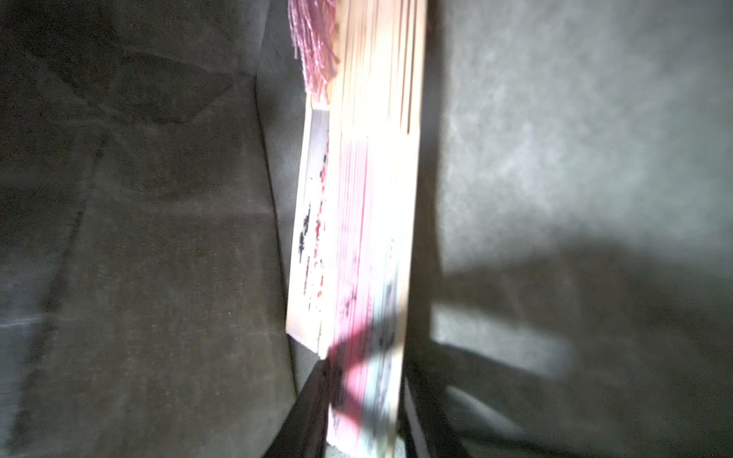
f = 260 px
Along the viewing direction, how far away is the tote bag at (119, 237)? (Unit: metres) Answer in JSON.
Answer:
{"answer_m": 0.114}
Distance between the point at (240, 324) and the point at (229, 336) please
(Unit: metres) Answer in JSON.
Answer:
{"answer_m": 0.007}
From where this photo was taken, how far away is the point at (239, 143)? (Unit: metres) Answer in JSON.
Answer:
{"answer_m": 0.188}
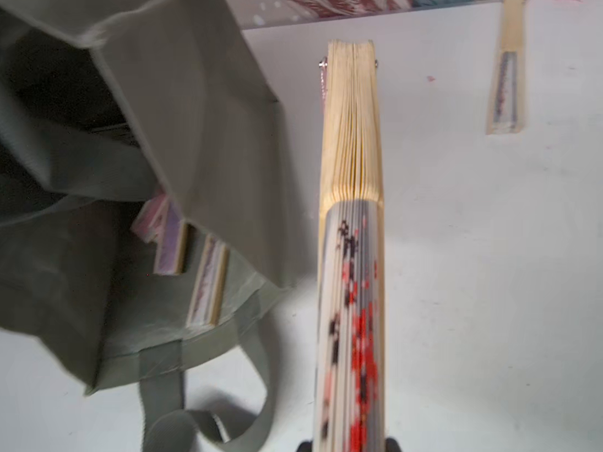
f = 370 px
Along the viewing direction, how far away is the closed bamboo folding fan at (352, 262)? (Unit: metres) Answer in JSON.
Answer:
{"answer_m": 0.092}
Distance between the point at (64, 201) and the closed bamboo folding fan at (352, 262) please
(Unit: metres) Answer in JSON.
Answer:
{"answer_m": 0.247}
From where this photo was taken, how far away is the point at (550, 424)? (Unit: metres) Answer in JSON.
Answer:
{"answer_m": 0.228}
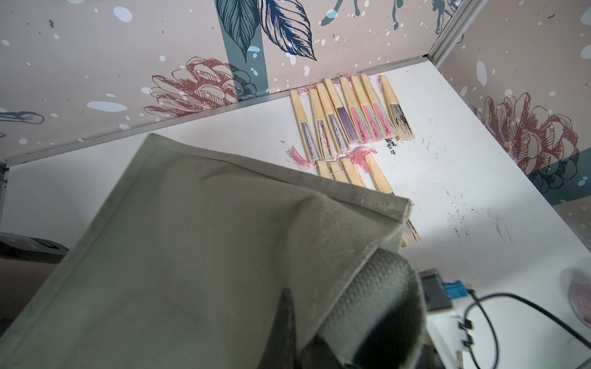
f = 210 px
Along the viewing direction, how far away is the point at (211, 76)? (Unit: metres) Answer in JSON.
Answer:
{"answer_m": 0.488}
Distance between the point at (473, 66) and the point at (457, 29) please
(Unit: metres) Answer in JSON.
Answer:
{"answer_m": 0.114}
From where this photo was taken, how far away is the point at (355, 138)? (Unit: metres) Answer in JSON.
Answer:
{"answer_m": 0.505}
